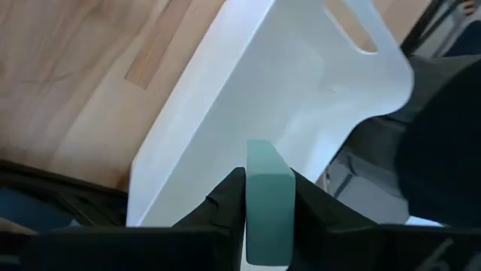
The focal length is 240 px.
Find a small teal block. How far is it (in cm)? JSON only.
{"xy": [269, 174], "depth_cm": 7.6}
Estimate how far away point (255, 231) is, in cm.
7.5
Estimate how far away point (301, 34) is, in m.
0.210
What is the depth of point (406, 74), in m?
0.169
